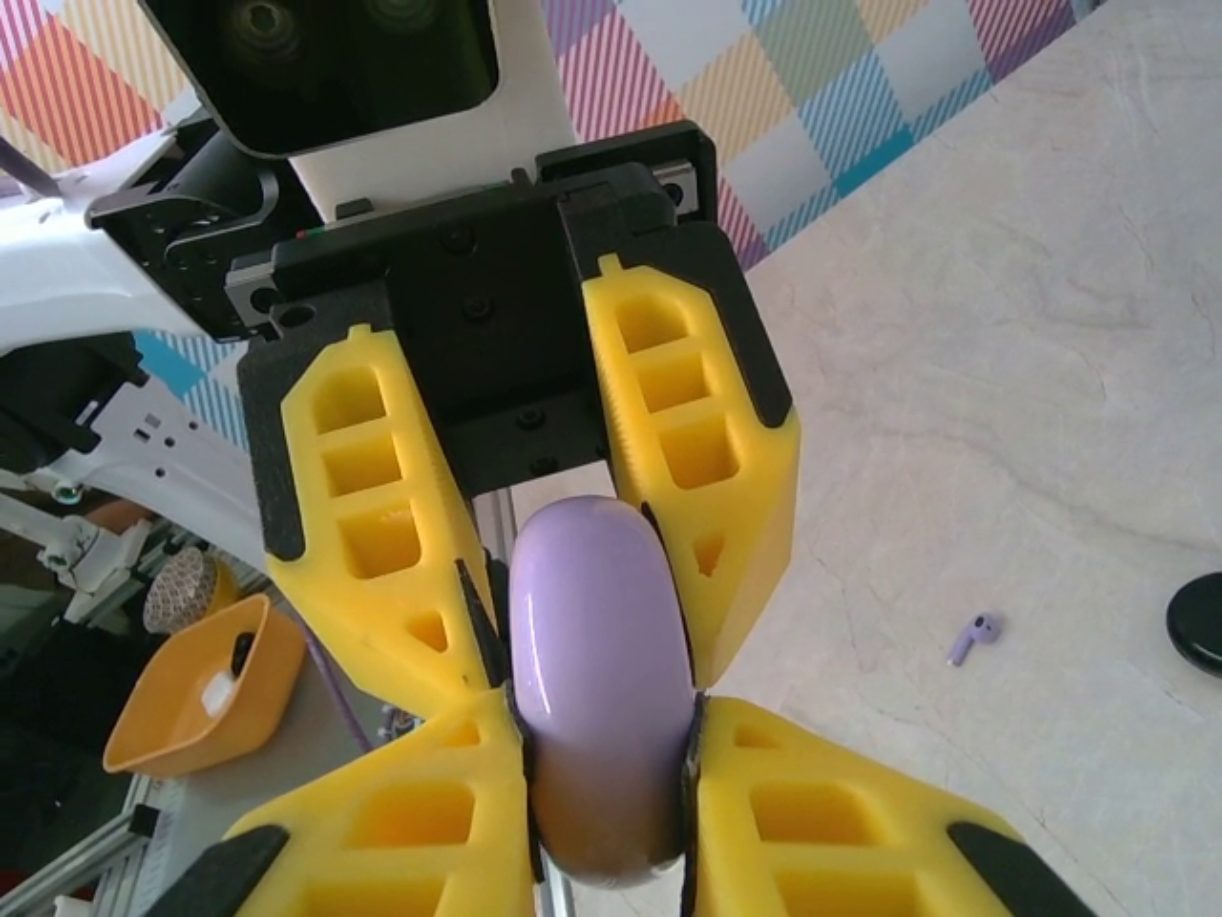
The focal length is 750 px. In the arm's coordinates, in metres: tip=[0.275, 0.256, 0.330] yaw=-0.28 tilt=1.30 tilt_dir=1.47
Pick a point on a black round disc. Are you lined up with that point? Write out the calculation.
Black round disc: pixel (1194, 612)
Where the gripper would land if lowered vertically: (613, 744)
Gap right in the picture: about 0.111 m
Gap up in the picture: about 0.146 m
Picture right, in the arm's axes = (cos(yaw), sin(yaw)) = (cos(-0.28), sin(-0.28)) = (0.961, -0.276)
Picture up, in the arm's axes = (-sin(yaw), cos(yaw)) = (0.276, 0.961)
Move = gap right * picture right + gap up * picture up = 0.111 * (0.961, -0.276) + 0.146 * (0.276, 0.961) = (0.147, 0.110) m
Target = tip + move = (0.275, 0.256) + (0.147, 0.110) = (0.422, 0.366) m
Distance to move = sqrt(0.147^2 + 0.110^2) = 0.184 m
Lined up (within 0.02 m)? 0.184 >= 0.02, so no
